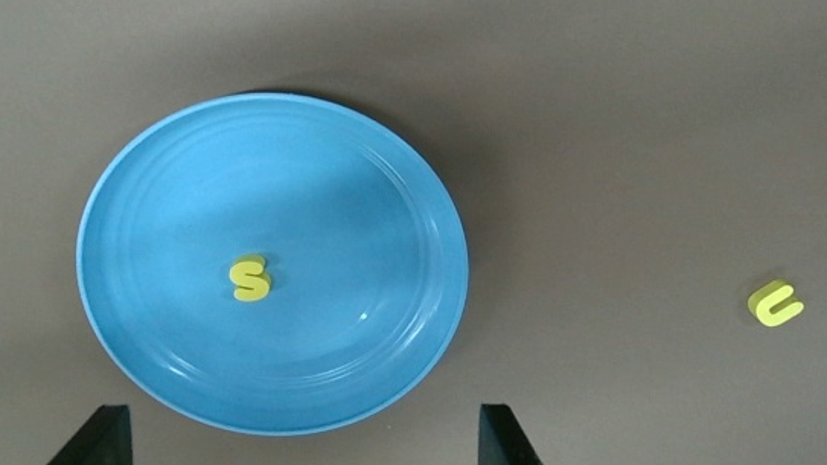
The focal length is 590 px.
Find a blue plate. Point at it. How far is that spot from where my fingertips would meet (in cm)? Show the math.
Where the fingertips would meet: at (307, 417), depth ≈ 16.4 cm
Blue plate: at (297, 180), depth ≈ 29.7 cm
Ahead = object depth - fingertip depth = 29.7 - 16.4 = 13.3 cm
Right of the fingertips ≈ -1.3 cm
Down from the fingertips ≈ -6.9 cm
Straight-line distance = sqrt(ahead^2 + right^2 + down^2) = sqrt(13.3^2 + (-1.3)^2 + (-6.9)^2) = 15.0 cm
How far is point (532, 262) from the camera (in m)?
0.327
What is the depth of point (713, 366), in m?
0.356
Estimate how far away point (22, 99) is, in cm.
28.6
